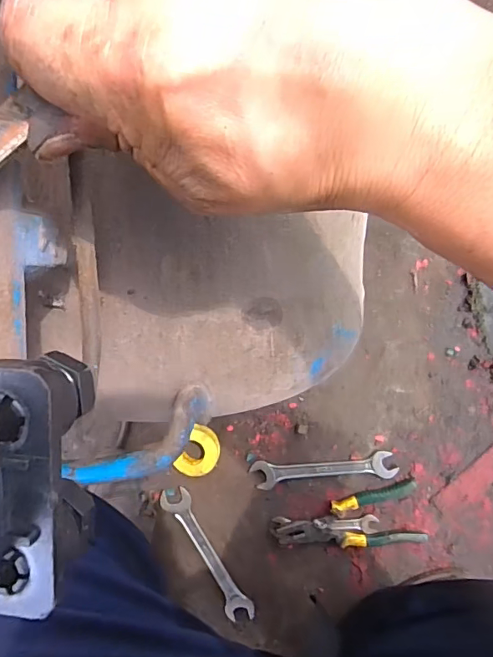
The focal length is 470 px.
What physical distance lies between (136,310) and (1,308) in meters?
0.076

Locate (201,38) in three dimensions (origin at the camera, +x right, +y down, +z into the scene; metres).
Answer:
(-0.010, -0.064, 0.103)

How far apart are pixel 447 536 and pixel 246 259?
564mm

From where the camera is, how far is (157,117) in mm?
111

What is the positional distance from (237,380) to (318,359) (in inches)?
2.27

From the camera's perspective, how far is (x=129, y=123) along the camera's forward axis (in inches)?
4.57

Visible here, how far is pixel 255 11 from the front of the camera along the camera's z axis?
105mm

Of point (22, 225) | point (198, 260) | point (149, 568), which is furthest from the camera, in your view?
point (149, 568)

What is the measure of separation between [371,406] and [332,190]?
523 millimetres

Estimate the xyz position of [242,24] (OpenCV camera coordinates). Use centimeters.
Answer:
(-0.1, -6.8, 10.5)

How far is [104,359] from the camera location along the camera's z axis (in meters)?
0.236

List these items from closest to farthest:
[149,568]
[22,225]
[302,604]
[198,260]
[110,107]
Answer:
[110,107] → [22,225] → [198,260] → [149,568] → [302,604]

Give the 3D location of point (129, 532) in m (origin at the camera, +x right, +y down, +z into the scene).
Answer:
(-0.142, 0.247, 0.567)

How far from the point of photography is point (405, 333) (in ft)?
1.996

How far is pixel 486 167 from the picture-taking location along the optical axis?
129mm

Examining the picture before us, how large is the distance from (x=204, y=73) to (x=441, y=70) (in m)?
0.064

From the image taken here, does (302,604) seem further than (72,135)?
Yes

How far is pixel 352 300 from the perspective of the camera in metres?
0.304

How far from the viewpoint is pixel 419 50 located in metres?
0.123

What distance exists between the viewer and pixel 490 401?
60.3 centimetres

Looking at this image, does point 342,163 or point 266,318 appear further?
point 266,318

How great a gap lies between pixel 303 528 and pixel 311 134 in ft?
2.022

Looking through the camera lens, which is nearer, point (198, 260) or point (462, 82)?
point (462, 82)
